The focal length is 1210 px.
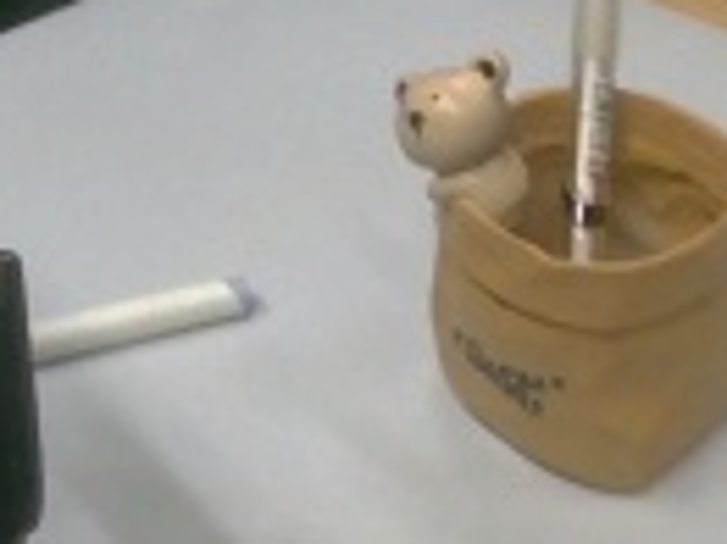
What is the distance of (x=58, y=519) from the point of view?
0.331 meters

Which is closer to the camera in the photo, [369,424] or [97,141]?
[369,424]

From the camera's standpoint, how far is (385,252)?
39.7 centimetres

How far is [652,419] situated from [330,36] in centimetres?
28.2

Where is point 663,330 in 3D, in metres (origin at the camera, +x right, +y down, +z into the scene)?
(0.069, 0.013, 0.271)

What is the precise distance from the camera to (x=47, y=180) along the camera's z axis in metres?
0.462

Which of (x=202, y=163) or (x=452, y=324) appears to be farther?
(x=202, y=163)

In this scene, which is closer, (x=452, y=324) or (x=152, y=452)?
(x=452, y=324)

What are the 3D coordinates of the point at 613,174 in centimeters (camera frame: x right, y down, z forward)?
(6.7, -2.6, 31.5)

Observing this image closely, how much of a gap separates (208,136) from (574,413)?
228 millimetres

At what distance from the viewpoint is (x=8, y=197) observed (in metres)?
0.456

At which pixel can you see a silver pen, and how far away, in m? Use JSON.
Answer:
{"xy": [591, 47], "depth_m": 0.292}

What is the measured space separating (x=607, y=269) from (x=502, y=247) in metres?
0.026

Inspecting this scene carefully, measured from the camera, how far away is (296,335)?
372 millimetres

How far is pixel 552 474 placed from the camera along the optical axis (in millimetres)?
313

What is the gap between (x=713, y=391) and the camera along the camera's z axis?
0.973 feet

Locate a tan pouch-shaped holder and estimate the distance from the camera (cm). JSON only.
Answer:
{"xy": [591, 308], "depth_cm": 26.5}

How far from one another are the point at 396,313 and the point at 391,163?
83mm

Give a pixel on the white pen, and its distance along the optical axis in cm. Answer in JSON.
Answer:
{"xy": [135, 319], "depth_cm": 37.4}

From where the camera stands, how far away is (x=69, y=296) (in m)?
0.404
